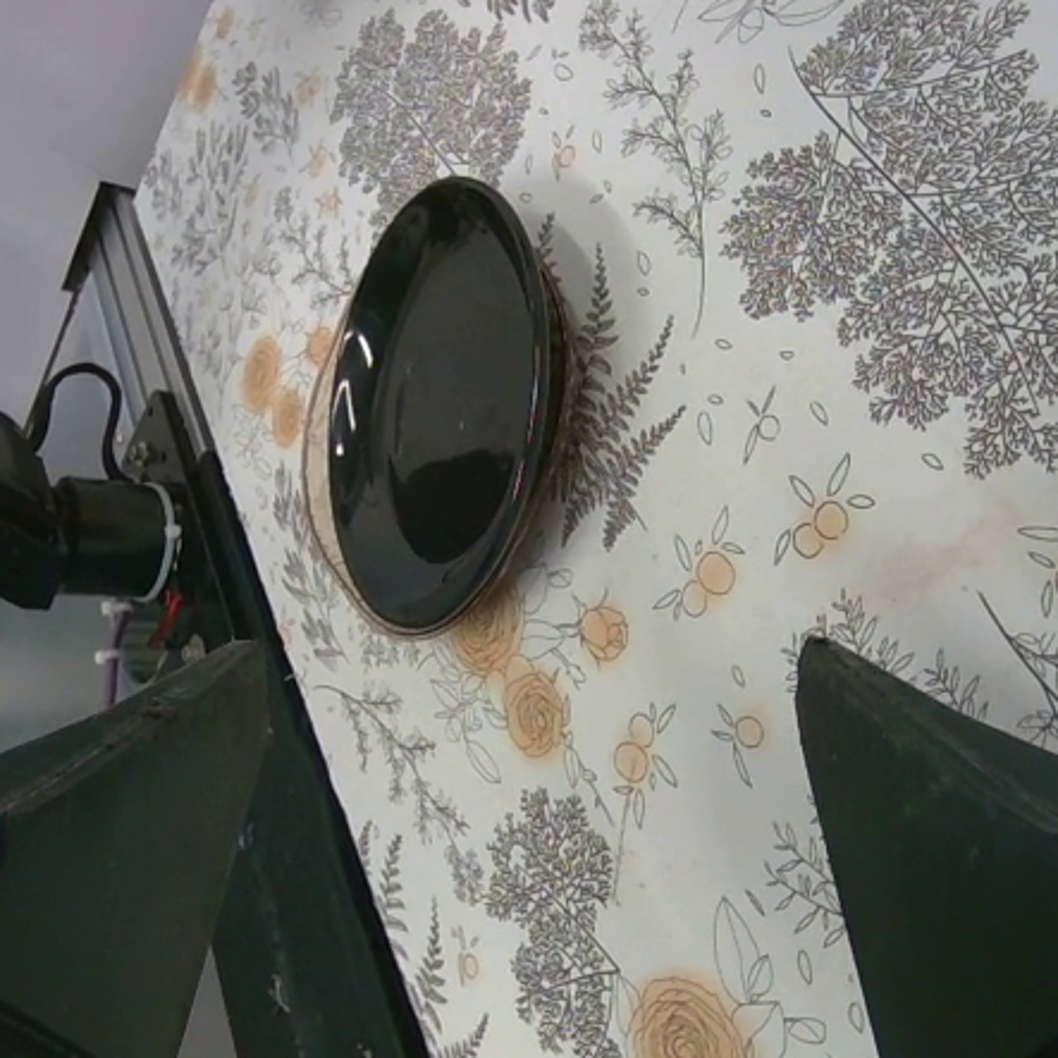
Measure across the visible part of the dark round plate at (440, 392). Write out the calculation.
Real span ~ 14.6 cm
Edges: (370, 615), (507, 205)
Span in pixels = sqrt((507 - 370)**2 + (615 - 205)**2) = 432 px
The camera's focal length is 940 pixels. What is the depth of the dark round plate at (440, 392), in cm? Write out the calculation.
Depth = focal length * real span / span in pixels = 940 * 14.6 / 432 = 31.8 cm
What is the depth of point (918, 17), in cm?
22.7
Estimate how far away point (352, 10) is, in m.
0.437
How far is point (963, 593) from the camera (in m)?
0.207
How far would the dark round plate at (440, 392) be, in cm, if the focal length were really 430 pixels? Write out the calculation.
Depth = focal length * real span / span in pixels = 430 * 14.6 / 432 = 14.5 cm
